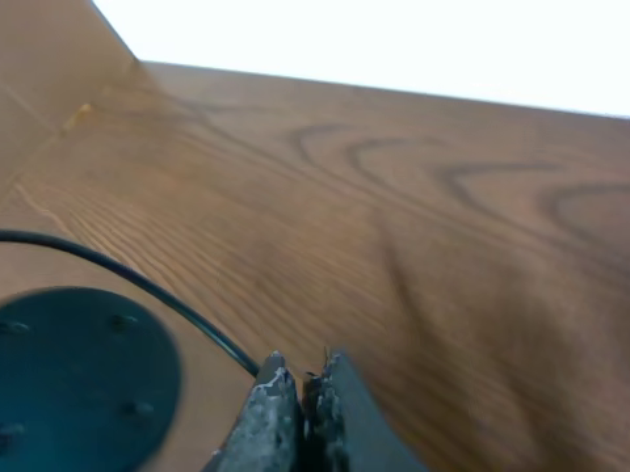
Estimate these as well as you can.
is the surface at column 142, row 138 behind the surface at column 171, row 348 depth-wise yep
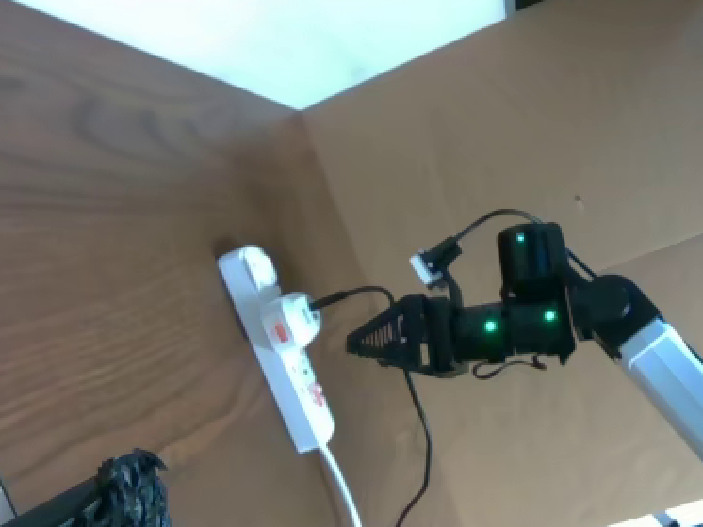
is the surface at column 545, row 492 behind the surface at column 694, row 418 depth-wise yep
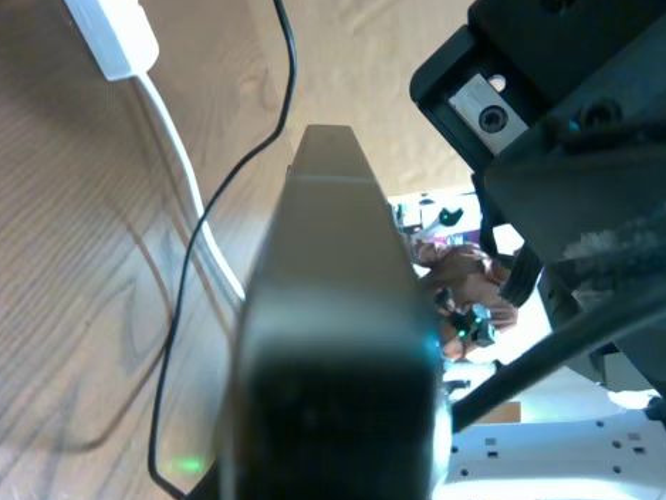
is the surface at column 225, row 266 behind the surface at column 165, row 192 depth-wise yep
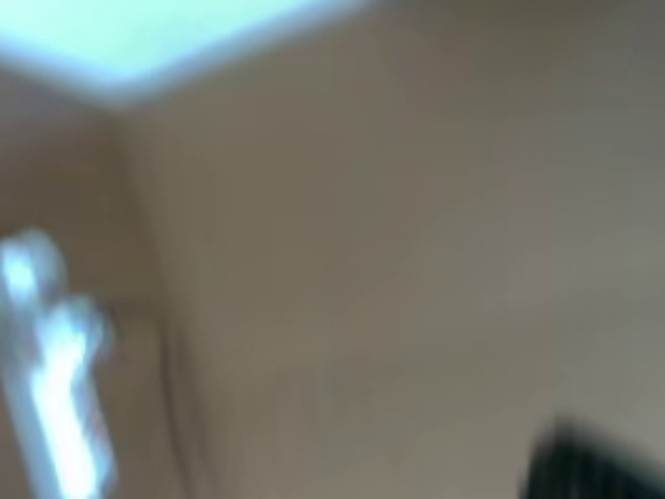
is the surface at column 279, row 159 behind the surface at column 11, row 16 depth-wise yep
